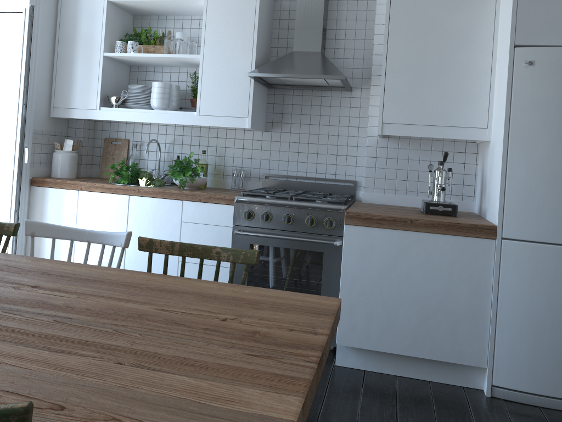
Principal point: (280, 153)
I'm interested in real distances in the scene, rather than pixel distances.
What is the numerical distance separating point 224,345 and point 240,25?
2.57m

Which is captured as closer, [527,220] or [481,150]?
[527,220]

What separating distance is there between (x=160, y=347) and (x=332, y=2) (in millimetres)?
2990

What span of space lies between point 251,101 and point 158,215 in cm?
100

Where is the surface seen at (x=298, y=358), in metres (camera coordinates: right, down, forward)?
(0.04, 0.46, 1.07)

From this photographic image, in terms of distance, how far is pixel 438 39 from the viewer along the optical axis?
2882mm

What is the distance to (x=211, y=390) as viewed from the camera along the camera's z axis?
899 mm

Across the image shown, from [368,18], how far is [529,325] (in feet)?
7.25

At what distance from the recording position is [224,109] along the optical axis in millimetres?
3328

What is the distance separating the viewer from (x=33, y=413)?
2.56 feet

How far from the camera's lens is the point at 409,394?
2445 mm

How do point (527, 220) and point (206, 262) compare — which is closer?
point (527, 220)

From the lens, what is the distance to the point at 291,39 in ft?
11.9

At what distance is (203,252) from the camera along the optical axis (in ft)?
5.79

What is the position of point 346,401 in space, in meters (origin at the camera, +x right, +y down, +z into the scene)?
(0.32, 1.20, 2.33)

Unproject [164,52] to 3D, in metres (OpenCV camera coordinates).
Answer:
(-0.84, -0.72, 3.48)

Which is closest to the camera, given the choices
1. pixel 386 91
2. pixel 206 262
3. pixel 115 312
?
pixel 115 312

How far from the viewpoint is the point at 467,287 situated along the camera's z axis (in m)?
2.52

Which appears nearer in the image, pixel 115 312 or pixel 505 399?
pixel 115 312

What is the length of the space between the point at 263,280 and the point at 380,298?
0.73m

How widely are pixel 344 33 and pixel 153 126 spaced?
5.43 feet

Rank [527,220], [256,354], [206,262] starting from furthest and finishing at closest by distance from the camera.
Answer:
1. [206,262]
2. [527,220]
3. [256,354]

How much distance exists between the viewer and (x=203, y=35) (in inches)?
133
